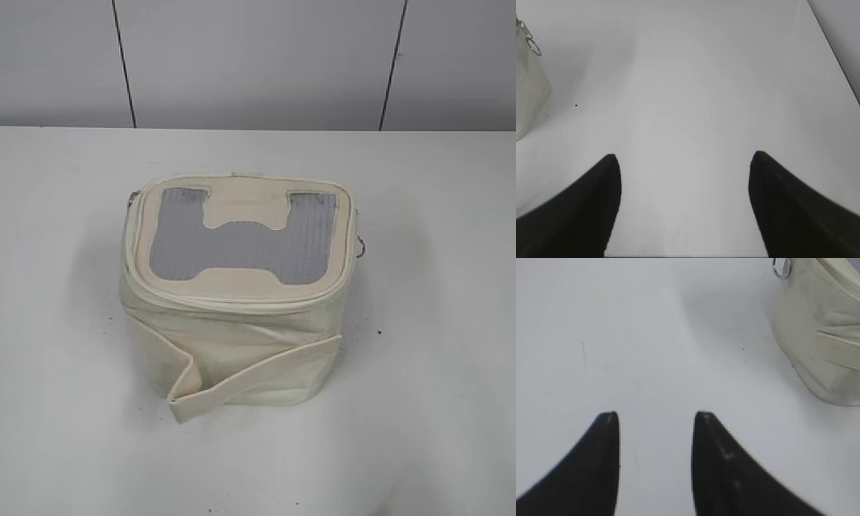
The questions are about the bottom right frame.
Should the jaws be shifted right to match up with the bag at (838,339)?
Yes
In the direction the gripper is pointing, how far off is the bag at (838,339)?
0.218 m
